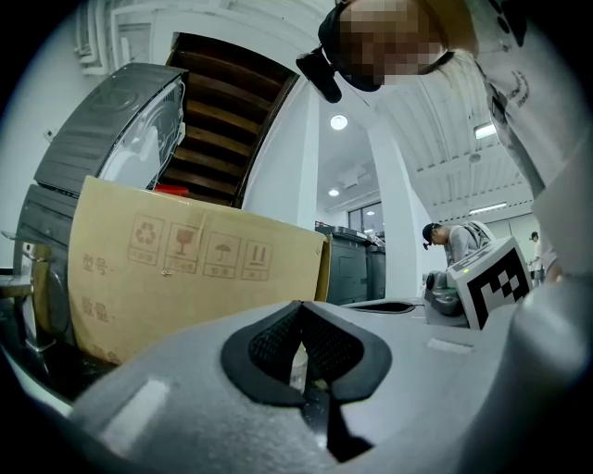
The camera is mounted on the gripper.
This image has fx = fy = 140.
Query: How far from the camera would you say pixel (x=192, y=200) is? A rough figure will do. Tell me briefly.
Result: In this image, the depth of pixel (x=192, y=200) is roughly 18 cm.
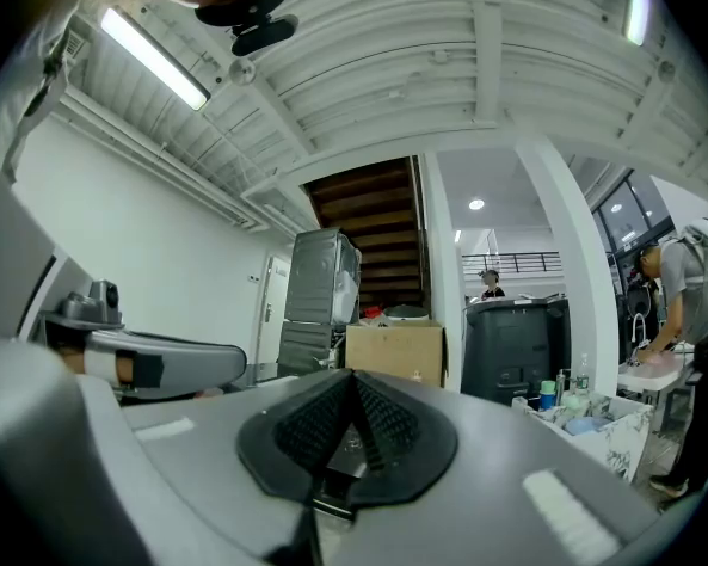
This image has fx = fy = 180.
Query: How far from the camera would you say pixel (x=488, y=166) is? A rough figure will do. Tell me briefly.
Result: In this image, the depth of pixel (x=488, y=166) is roughly 316 cm.
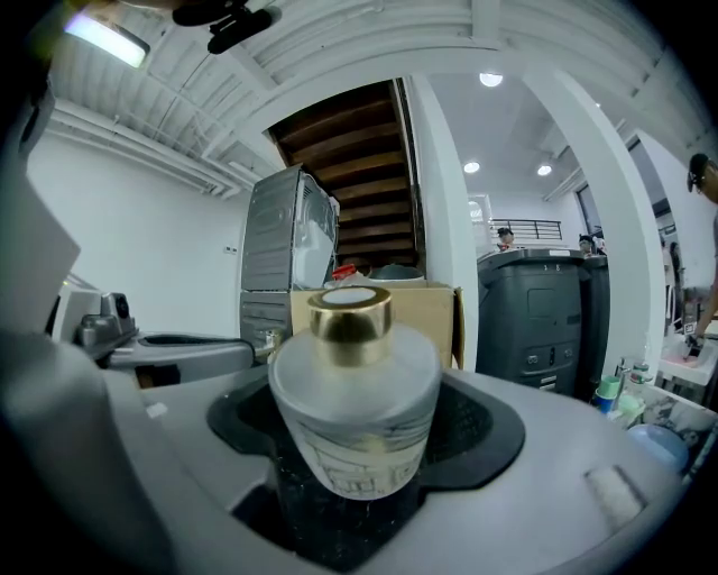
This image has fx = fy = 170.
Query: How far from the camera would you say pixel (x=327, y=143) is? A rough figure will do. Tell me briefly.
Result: In this image, the depth of pixel (x=327, y=143) is roughly 136 cm.
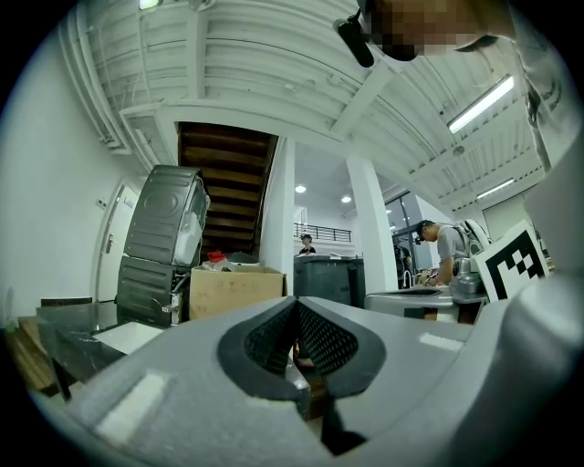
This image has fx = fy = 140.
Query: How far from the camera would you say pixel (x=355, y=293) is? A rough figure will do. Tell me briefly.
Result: In this image, the depth of pixel (x=355, y=293) is roughly 146 cm.
